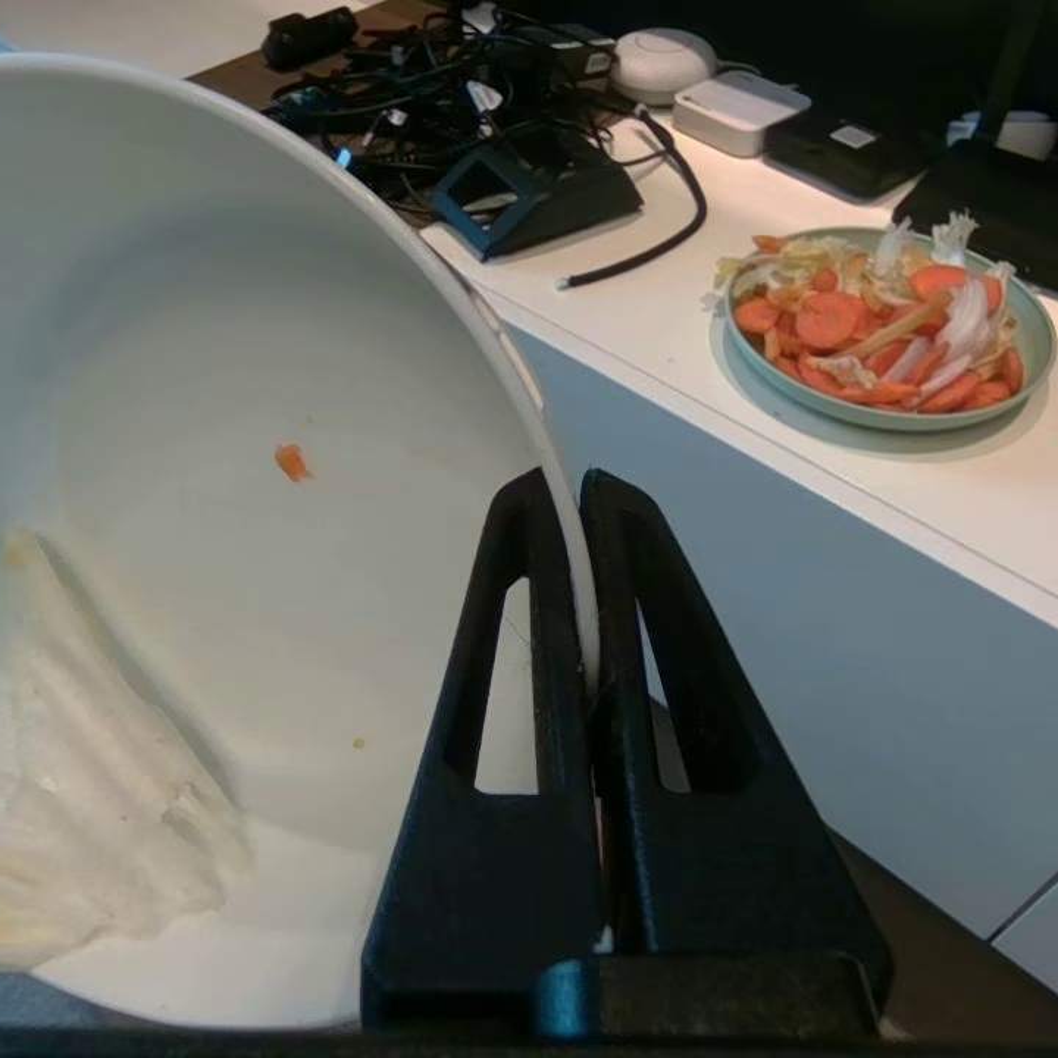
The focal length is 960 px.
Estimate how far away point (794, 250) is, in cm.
58.5
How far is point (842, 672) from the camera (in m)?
0.59
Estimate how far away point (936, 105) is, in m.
0.76
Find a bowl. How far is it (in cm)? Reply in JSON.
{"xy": [1026, 306], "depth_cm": 58.8}
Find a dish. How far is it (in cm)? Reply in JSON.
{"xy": [895, 328], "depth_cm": 53.8}
